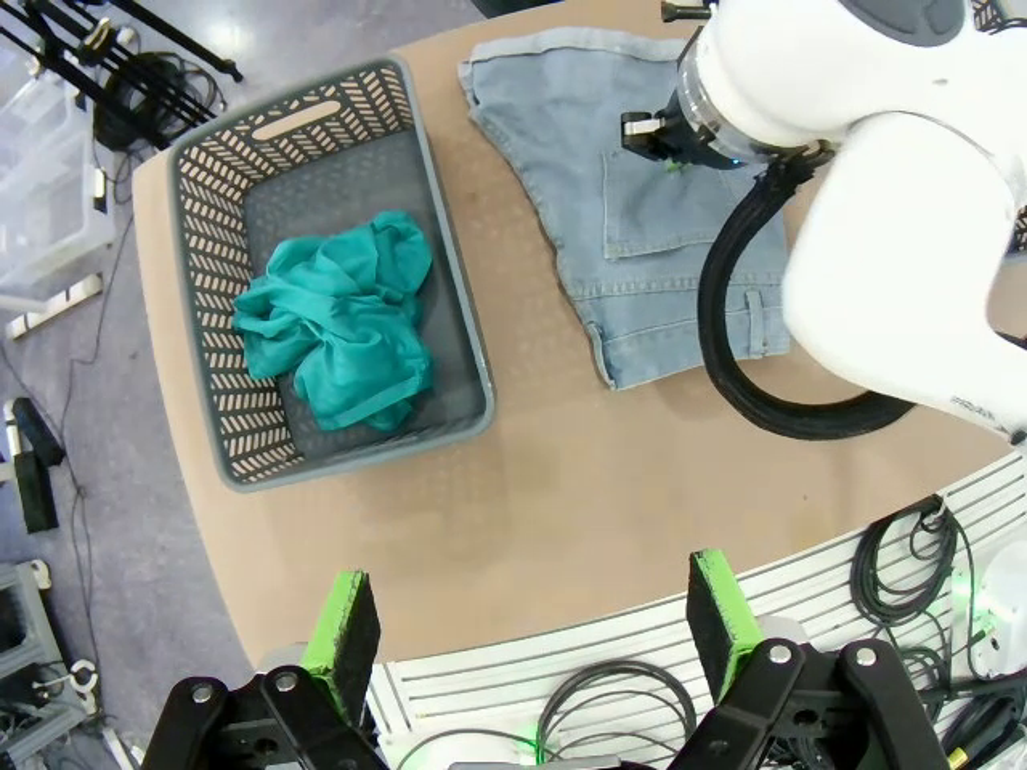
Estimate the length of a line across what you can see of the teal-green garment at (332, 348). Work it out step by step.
True size ≈ 16.1 cm
Endpoints: (332, 236), (332, 429)
Size in pixels = 429 - 236 = 193 px
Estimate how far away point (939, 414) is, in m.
0.486
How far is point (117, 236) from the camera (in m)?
1.452
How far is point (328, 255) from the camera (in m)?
0.432
